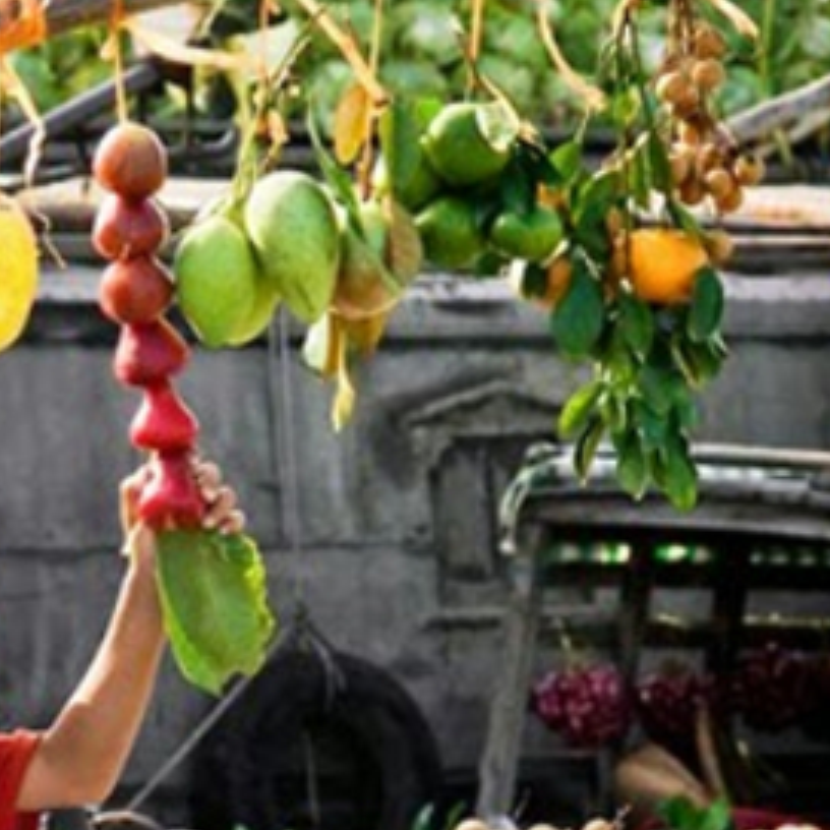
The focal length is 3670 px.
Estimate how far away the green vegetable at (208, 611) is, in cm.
343.2
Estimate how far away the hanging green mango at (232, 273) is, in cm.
336.7
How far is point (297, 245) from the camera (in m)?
3.35
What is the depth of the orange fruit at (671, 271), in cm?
364.1
